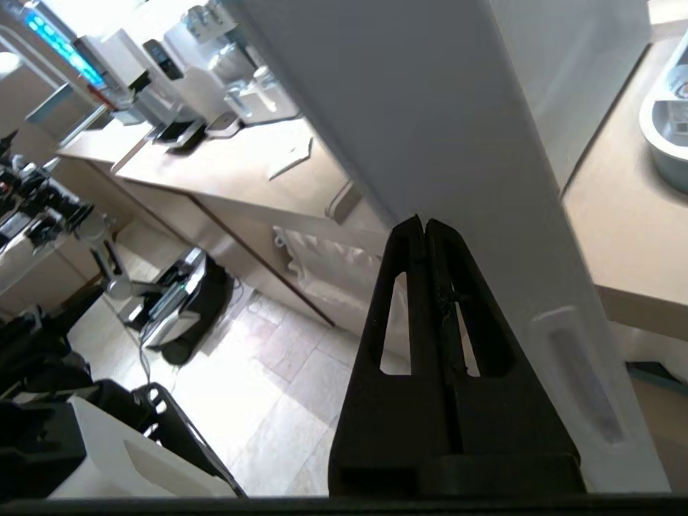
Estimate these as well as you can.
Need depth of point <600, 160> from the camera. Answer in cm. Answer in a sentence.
Point <600, 160> appears at a camera distance of 58.0 centimetres.
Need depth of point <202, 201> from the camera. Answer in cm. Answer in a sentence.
Point <202, 201> appears at a camera distance of 149.9 centimetres.
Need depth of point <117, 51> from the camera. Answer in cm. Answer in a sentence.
Point <117, 51> appears at a camera distance of 162.8 centimetres.
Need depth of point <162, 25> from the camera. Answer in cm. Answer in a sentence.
Point <162, 25> appears at a camera distance of 158.2 centimetres.
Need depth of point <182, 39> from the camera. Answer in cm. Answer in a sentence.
Point <182, 39> appears at a camera distance of 137.2 centimetres.
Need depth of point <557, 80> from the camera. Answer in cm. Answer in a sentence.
Point <557, 80> appears at a camera distance of 55.7 centimetres.
